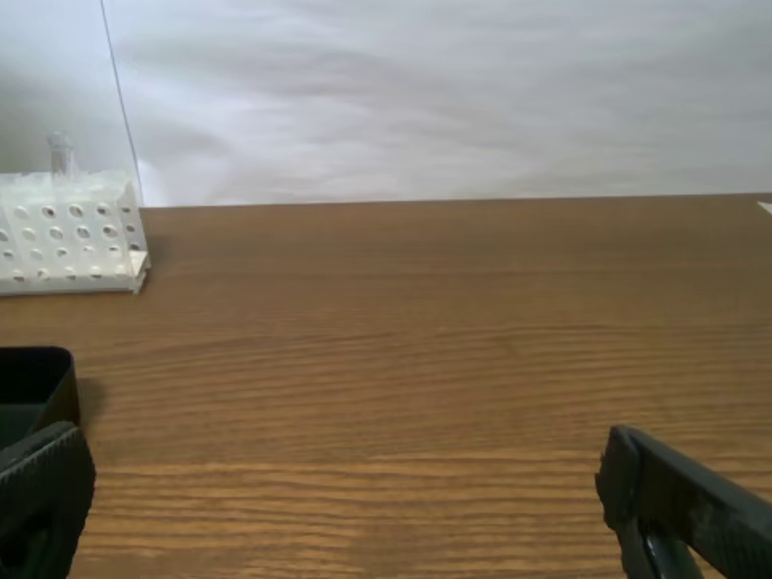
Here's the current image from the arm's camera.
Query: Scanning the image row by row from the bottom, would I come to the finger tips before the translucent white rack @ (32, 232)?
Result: Yes.
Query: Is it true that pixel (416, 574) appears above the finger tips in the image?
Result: No.
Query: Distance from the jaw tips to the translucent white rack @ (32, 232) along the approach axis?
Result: Approximately 33.6 cm.
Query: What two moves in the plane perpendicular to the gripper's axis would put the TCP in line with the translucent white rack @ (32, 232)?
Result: 26.9 cm to the left / 9.0 cm down.
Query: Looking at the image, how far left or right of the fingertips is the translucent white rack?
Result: 26.9 cm to the left.
